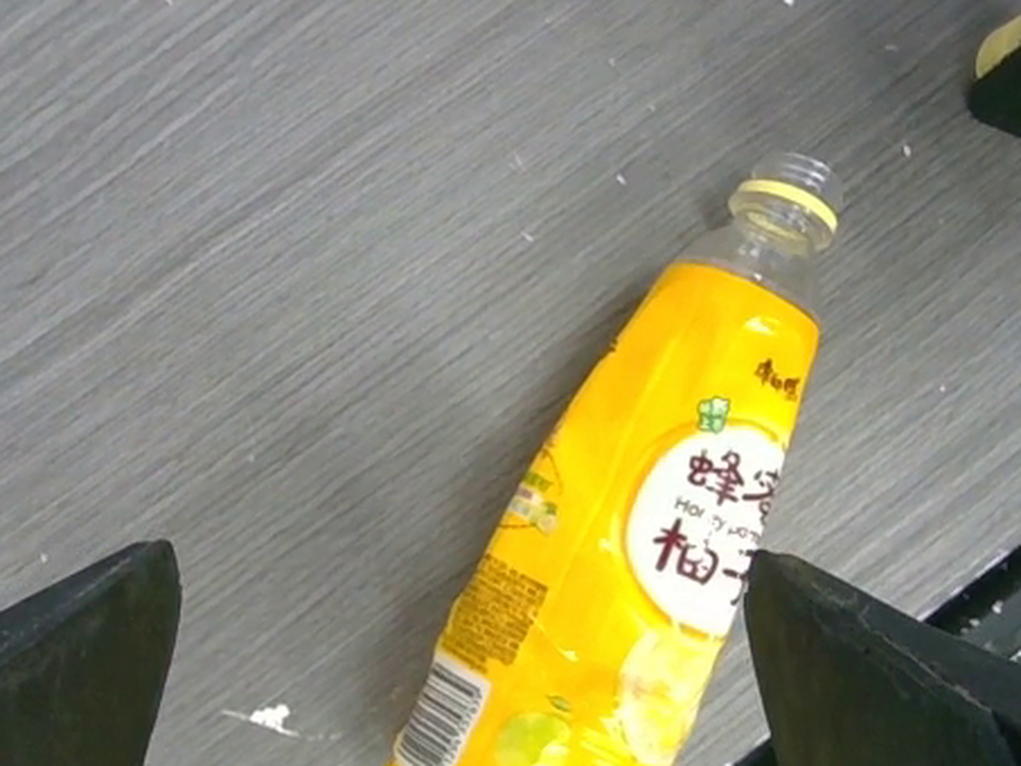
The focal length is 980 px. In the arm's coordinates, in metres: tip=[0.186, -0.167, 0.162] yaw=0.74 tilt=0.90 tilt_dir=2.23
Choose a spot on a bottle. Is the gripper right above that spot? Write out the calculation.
Bottle: at (591, 613)
Going straight down, the gripper lands at: (414, 514)
Gap right in the image ≈ 0.043 m
Gap up in the image ≈ -0.023 m
Image right, in the arm's axes = (cos(yaw), sin(yaw)) = (cos(0.74), sin(0.74)) = (0.738, 0.674)
Image up, in the arm's axes = (-sin(yaw), cos(yaw)) = (-0.674, 0.738)
Move = gap right × image right + gap up × image up = 0.043 × (0.738, 0.674) + (-0.023) × (-0.674, 0.738) = (0.047, 0.012) m
Goal = tip + move = (0.186, -0.167) + (0.047, 0.012) = (0.233, -0.155) m
Length of the move = √(0.047² + 0.012²) = 0.049 m
Lined up (within 0.02 m)? 0.049 ≥ 0.02, so no
